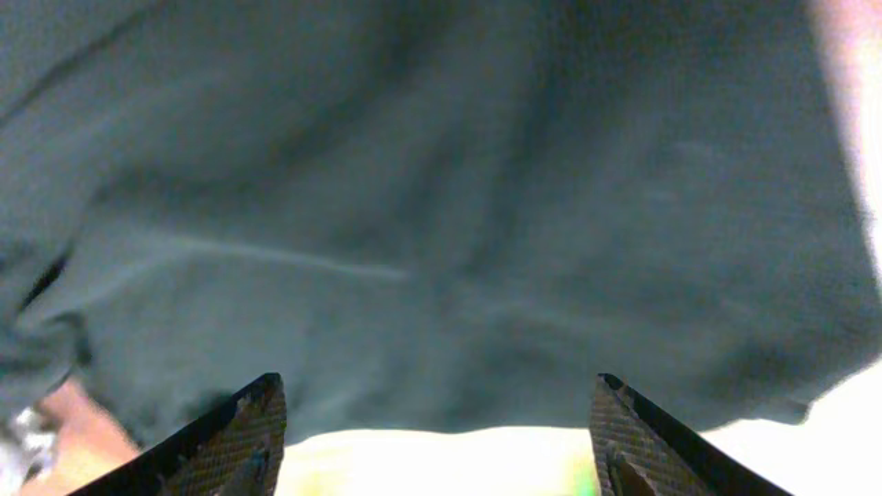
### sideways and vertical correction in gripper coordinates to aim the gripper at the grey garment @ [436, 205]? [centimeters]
left by 0.1, then up by 2.1

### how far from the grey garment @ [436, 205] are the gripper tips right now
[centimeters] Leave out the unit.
7.3

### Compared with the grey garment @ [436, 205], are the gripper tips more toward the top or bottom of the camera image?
bottom

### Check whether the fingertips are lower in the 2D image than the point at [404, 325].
yes

